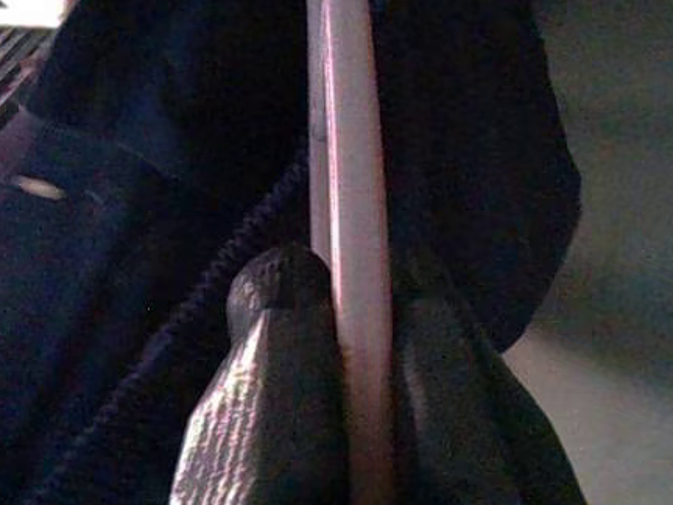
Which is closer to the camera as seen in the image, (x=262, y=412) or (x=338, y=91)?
(x=262, y=412)

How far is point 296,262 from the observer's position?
8.1cm

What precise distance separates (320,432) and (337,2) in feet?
0.226

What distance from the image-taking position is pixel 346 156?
0.085 meters

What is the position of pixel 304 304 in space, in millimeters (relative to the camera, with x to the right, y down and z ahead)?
(-4, 6, 74)

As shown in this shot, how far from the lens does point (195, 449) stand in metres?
0.062

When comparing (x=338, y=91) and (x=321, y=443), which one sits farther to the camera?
(x=338, y=91)

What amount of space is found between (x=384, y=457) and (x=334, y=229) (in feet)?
0.094

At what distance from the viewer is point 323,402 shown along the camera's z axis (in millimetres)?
63

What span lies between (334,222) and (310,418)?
0.093 ft

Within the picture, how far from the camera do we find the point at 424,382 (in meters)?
0.063

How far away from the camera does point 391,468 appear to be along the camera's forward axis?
0.065 metres

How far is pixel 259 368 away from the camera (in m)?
0.064

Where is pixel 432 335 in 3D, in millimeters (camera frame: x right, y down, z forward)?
(10, 9, 68)

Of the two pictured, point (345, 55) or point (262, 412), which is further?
point (345, 55)

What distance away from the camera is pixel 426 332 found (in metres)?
0.068

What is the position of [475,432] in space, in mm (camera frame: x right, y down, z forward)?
(13, 17, 61)

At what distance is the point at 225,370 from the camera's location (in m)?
0.069
